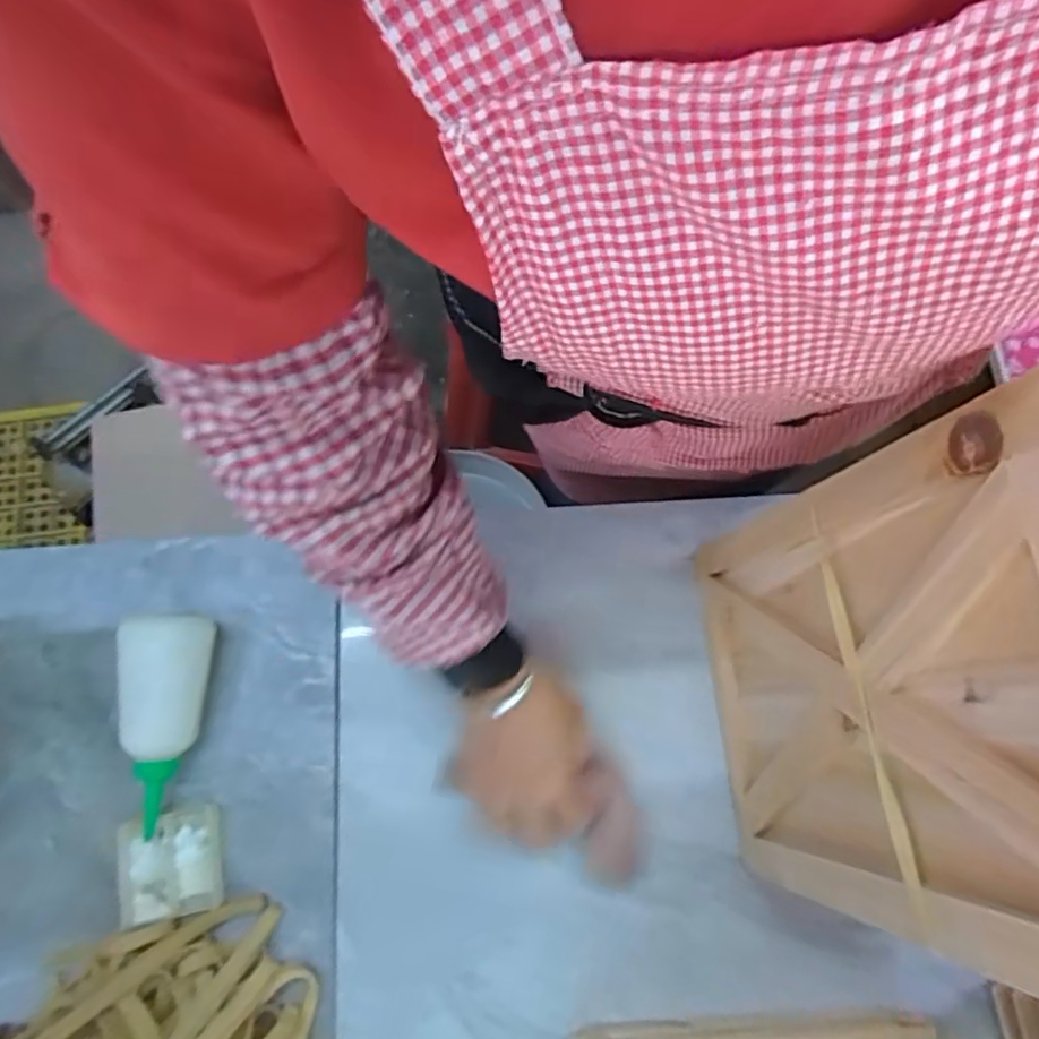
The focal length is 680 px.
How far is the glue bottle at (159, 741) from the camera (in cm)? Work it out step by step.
Opposite edges: (148, 616), (148, 841)
Actual size ≈ 16.7 cm
Size in pixels = 841 - 616 = 225 px
Depth = focal length · actual size / size in pixels = 680 · 16.7 / 225 = 50.5 cm
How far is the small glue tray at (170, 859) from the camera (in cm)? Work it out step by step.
Opposite edges: (170, 810), (170, 918)
Actual size ≈ 7.9 cm
Size in pixels = 918 - 810 = 108 px
Depth = focal length · actual size / size in pixels = 680 · 7.9 / 108 = 49.7 cm
